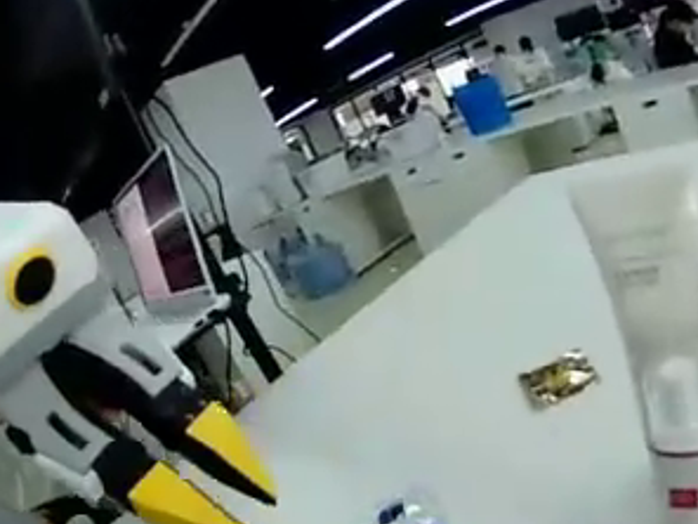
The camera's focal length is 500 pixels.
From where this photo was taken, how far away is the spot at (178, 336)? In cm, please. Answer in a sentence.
The camera sees the spot at (178, 336) at a depth of 66.6 centimetres.
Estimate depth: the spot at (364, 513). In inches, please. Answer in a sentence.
The spot at (364, 513) appears at a camera distance of 13.5 inches.
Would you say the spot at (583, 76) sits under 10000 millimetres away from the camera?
yep
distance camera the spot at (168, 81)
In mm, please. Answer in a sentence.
From the lens, the spot at (168, 81) is about 4463 millimetres away.
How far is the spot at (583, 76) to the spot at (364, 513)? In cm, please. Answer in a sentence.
From the spot at (583, 76) to the spot at (364, 513) it is 479.4 centimetres.
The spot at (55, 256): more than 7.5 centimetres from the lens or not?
yep
